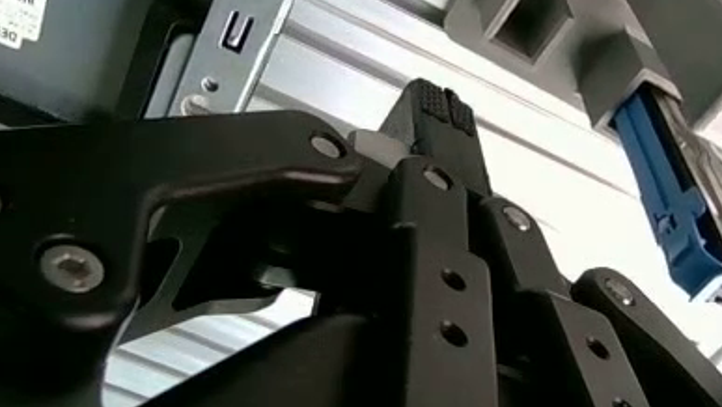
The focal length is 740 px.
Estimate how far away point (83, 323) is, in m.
0.069
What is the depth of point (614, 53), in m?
0.355
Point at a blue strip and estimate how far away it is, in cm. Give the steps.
Location: (676, 210)
Edges: (643, 207), (695, 187)
Apparent size = sqrt((695 - 643)^2 + (207 - 187)^2) = 56 px
Actual size ≈ 2.2 cm
Distance = focal length * actual size / apparent size = 740 * 2.2 / 56 = 29.1 cm
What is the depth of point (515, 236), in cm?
12.3
